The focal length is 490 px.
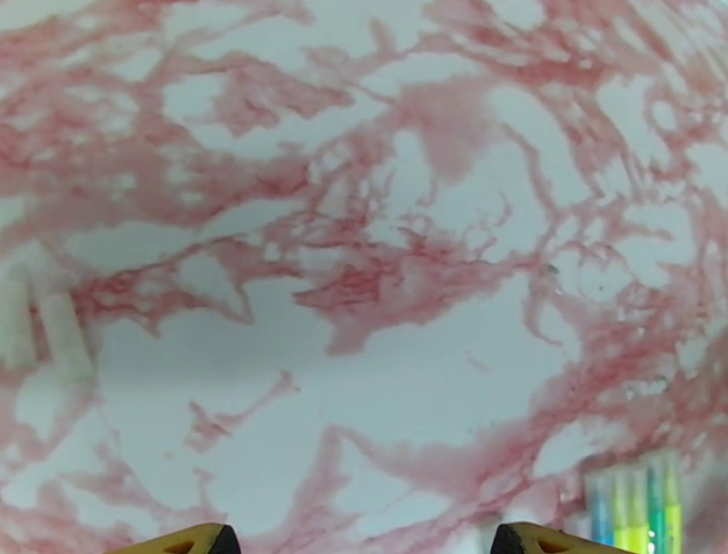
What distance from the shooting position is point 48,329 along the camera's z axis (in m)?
0.172

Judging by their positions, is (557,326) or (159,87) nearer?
(159,87)

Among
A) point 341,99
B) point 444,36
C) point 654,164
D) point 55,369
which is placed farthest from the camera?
point 654,164

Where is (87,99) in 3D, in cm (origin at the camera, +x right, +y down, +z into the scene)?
(-12.9, -8.5, 19.3)

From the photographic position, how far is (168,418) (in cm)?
18.0

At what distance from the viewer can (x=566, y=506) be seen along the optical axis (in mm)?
219

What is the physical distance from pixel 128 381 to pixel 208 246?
0.211 ft

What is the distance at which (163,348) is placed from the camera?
0.185m

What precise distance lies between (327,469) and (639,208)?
0.768ft

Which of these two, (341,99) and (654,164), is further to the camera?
(654,164)

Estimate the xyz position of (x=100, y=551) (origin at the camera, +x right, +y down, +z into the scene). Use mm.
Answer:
(-111, 113, 159)

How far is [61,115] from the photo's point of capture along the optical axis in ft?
0.616

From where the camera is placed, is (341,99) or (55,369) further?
(341,99)

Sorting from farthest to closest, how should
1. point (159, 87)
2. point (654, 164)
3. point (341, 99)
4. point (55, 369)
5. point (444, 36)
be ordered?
point (654, 164) → point (444, 36) → point (341, 99) → point (159, 87) → point (55, 369)

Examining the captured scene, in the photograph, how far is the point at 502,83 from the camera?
0.255 metres

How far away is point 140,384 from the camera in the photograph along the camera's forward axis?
17.9cm

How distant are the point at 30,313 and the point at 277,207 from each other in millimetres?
118

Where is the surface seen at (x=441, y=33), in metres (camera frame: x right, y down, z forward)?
(0.043, -0.137, 0.250)

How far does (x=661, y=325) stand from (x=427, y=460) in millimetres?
169

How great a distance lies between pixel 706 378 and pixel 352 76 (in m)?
0.289

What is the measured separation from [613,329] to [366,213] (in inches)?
5.87

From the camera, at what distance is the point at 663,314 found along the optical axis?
0.851 ft

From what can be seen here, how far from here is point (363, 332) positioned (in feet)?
0.682
